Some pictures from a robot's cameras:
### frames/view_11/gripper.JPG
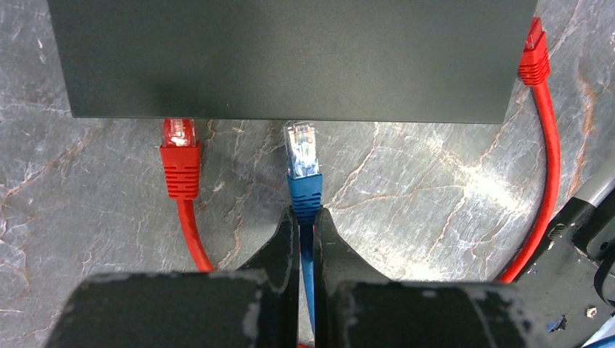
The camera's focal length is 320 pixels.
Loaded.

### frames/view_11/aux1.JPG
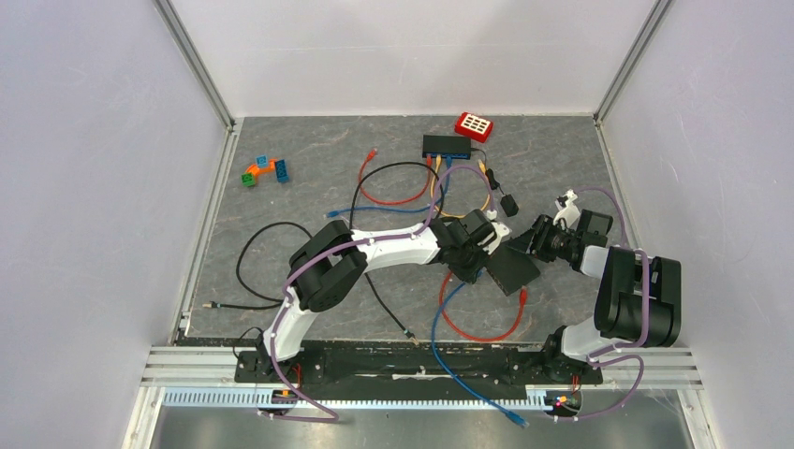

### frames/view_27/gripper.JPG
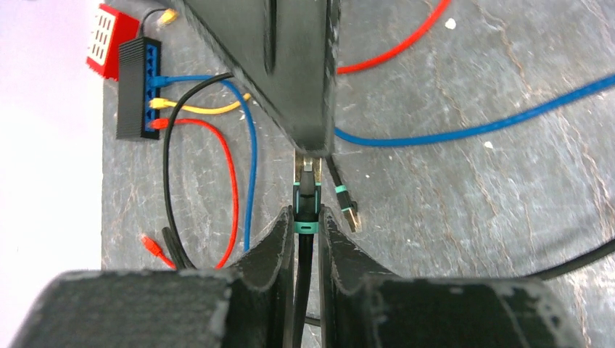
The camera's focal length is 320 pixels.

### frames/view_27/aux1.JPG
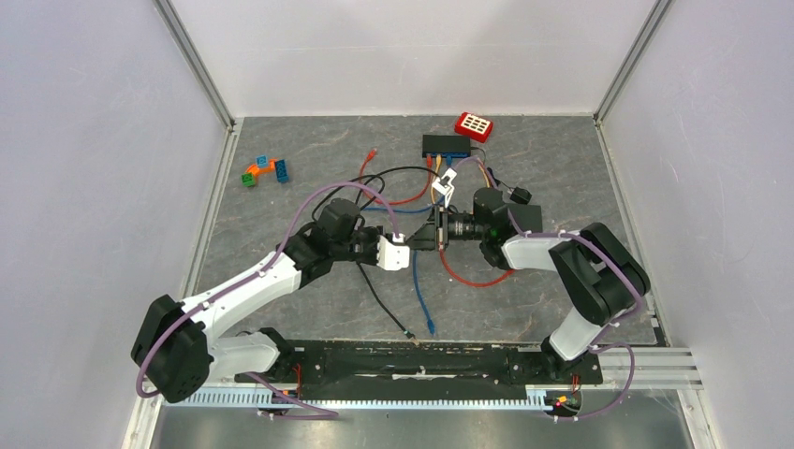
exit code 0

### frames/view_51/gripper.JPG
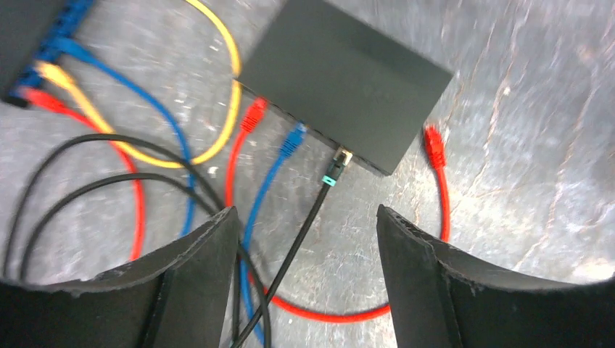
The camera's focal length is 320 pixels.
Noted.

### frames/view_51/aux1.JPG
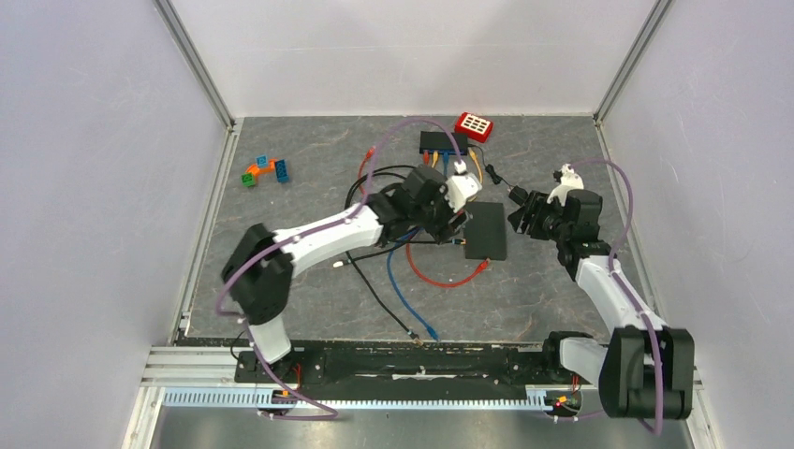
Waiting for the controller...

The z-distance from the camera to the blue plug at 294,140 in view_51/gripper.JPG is 10.8 inches.
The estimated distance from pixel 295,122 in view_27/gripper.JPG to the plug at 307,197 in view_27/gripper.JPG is 1.3 inches.
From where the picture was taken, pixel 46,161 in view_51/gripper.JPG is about 11.2 inches away.
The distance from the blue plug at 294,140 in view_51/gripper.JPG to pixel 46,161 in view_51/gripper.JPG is 9.0 inches.
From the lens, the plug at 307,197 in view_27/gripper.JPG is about 5.1 inches away.
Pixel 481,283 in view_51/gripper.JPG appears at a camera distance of 2.5 inches.
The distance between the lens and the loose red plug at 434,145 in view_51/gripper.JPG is 10.6 inches.
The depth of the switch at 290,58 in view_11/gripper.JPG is 4.0 inches.
